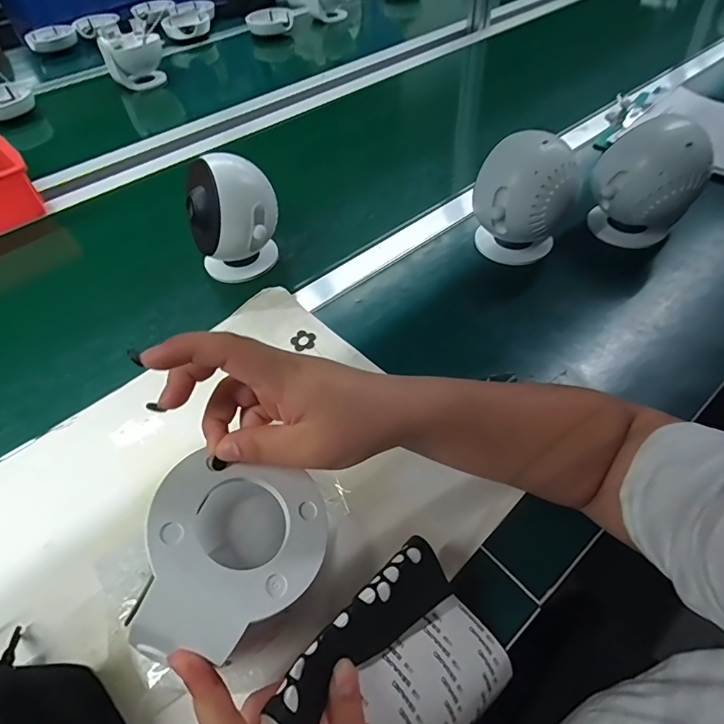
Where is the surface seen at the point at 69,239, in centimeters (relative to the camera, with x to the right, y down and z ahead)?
(-54.5, -22.9, 84.9)

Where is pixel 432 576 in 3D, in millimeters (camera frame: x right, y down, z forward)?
(44, 135, 288)

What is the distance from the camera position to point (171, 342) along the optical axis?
21.0 centimetres

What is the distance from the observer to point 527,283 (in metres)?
0.537

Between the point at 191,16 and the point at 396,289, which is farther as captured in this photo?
the point at 191,16

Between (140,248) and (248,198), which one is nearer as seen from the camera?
(248,198)

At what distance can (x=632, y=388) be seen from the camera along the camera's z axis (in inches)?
17.51

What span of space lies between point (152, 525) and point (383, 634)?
140 millimetres

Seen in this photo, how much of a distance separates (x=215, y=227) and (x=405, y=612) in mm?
417

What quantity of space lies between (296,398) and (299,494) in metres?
0.072

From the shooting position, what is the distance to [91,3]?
1.962 metres

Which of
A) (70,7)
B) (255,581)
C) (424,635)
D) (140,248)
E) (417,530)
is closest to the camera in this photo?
(255,581)

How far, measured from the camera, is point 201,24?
3.740ft

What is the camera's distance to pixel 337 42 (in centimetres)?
124.4

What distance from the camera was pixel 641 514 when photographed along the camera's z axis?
0.886ft

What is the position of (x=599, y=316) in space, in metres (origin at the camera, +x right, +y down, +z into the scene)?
(0.254, -0.049, 0.488)

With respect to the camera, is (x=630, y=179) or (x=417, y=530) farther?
(x=630, y=179)

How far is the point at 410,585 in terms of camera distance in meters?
0.276

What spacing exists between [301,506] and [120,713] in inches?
7.24

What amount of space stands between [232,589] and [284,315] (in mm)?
327

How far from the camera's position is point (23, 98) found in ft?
2.926

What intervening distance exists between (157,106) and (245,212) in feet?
2.486

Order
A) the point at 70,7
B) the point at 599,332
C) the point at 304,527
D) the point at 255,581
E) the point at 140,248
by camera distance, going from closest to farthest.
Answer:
1. the point at 255,581
2. the point at 304,527
3. the point at 599,332
4. the point at 140,248
5. the point at 70,7
